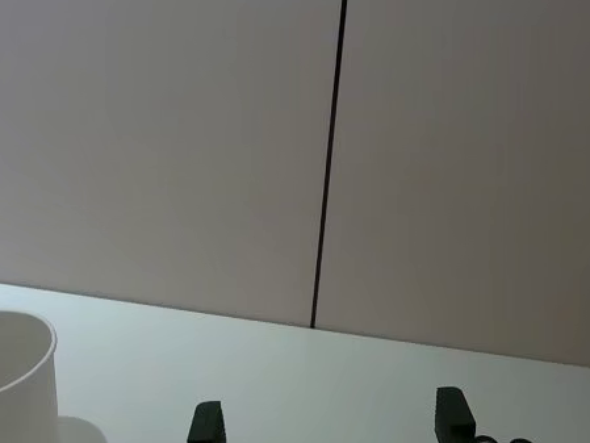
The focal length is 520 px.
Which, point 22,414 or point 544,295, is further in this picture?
point 544,295

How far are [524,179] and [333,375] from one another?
0.241m

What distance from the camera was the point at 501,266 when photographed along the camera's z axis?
46.1 centimetres

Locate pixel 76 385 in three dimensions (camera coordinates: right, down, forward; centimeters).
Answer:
(-18.7, 14.1, 44.1)

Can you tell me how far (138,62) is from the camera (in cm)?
44.2

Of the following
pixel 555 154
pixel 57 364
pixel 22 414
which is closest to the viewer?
pixel 22 414

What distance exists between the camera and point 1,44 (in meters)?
0.456

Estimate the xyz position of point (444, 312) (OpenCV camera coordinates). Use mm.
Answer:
(146, 88, 494)

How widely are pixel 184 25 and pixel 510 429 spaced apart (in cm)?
43.1

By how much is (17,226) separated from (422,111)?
1.360 ft

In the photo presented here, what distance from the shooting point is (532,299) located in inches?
18.46

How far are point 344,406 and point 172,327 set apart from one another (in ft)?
0.628

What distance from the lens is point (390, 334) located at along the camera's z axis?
51.6 centimetres

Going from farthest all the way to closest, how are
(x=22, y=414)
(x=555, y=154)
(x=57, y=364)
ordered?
(x=57, y=364) → (x=555, y=154) → (x=22, y=414)

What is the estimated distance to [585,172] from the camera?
0.410m

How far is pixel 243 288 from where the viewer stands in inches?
20.58

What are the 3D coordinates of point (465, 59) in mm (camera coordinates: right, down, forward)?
(129, -122, 393)

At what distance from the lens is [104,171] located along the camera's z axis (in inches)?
19.41

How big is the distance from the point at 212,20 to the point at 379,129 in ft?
0.514

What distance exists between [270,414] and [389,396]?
10.9 centimetres

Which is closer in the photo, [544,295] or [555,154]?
[555,154]

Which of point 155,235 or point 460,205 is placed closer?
point 460,205

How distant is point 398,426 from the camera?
42.2 centimetres
